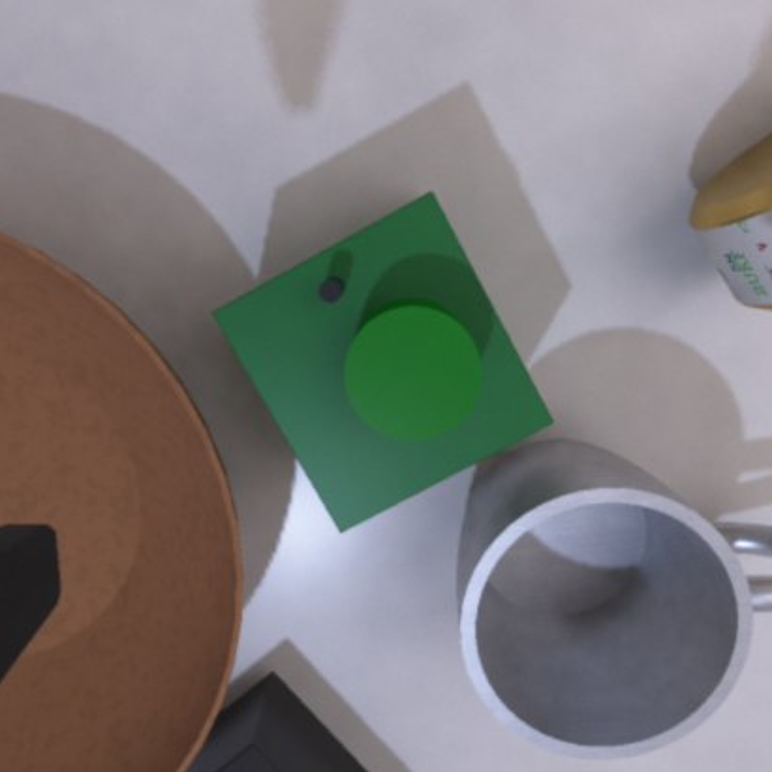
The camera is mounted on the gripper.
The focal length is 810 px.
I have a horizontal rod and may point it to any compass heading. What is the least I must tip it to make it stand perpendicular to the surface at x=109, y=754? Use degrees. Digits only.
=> 38
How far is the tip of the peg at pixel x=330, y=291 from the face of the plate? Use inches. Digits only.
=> 0.5
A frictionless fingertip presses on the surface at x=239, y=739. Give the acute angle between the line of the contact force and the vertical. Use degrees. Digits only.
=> 90
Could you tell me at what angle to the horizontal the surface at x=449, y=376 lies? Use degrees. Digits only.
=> 0
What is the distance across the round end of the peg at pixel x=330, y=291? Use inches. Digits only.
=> 0.2
